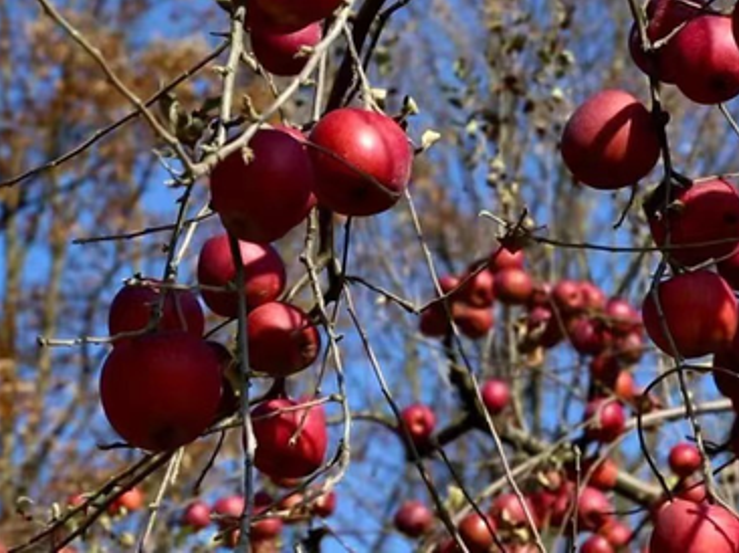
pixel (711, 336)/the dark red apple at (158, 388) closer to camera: dark red apple at (158, 388)
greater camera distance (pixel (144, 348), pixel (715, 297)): pixel (715, 297)
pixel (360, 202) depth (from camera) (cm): 146
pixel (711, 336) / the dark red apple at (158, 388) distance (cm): 44
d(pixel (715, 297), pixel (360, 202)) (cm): 31
